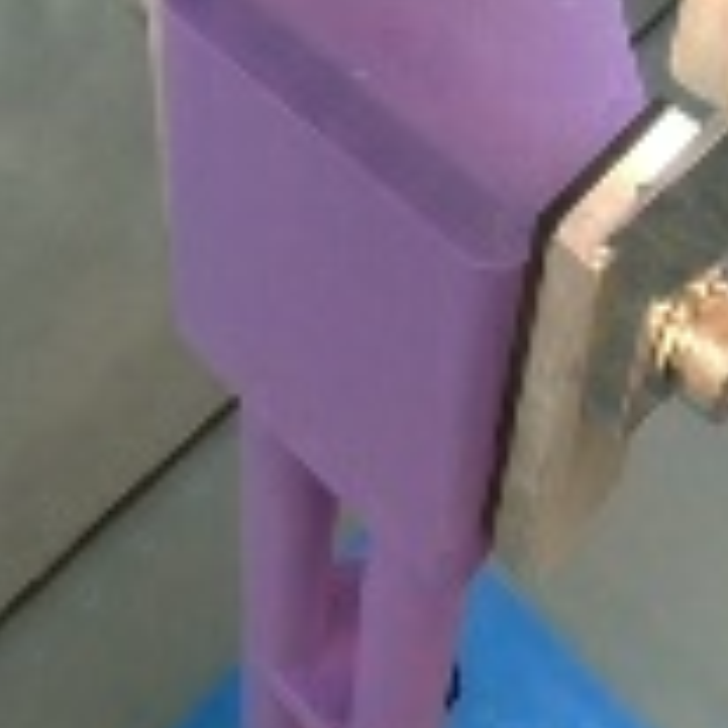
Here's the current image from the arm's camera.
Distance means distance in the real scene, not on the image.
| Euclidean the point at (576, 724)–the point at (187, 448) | 8.0 inches. |
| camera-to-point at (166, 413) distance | 18.9 inches. |
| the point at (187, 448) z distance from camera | 19.2 inches. |
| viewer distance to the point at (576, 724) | 14.3 inches. |
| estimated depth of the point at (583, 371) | 5.2 inches. |
